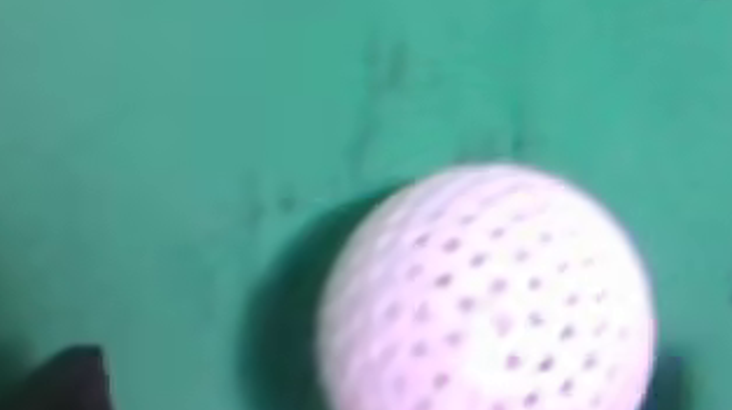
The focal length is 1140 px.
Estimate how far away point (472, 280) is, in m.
0.131
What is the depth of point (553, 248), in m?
0.134
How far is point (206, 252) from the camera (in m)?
0.163
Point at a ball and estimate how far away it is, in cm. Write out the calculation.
Position in the image: (486, 334)
Opposite edges: (315, 338), (656, 338)
Span in pixels = 656 - 315 = 341 px
True span ~ 4.2 cm
Depth = focal length * true span / span in pixels = 1140 * 4.2 / 341 = 14.0 cm
